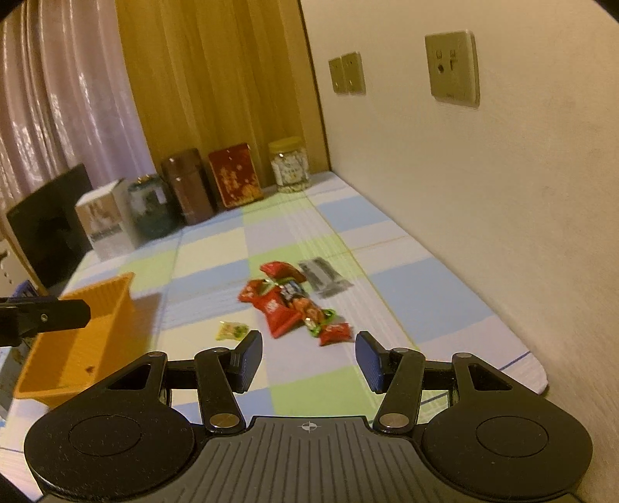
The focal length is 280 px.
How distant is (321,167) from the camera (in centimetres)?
85.6

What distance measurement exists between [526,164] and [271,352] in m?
0.36

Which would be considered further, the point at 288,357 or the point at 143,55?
the point at 143,55

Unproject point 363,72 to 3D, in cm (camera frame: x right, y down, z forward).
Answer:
(10.3, -36.8, 45.1)

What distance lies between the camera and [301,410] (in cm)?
27.9

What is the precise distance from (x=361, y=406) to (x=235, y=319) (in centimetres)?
22.8

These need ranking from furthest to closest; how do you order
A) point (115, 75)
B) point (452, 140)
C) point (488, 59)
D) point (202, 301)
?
point (115, 75) → point (202, 301) → point (452, 140) → point (488, 59)

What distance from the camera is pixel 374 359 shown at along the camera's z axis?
0.333ft

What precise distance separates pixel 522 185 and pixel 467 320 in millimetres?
182

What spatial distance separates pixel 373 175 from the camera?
0.59m

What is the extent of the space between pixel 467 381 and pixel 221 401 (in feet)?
0.22

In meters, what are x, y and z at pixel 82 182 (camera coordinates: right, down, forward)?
(-0.918, -0.346, 0.873)

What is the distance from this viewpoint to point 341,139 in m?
0.69

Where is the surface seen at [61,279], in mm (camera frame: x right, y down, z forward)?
(-991, 49, 844)

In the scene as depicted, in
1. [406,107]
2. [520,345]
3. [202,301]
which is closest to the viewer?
[520,345]

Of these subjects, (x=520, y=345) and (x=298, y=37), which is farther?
(x=298, y=37)

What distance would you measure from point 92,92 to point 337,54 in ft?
4.93

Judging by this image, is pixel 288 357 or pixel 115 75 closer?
pixel 288 357

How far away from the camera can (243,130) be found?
28.90 inches

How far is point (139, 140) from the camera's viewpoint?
4.351 ft

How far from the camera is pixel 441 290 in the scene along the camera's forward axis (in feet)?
1.24

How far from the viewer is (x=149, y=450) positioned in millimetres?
42

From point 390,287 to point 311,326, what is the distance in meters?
0.13
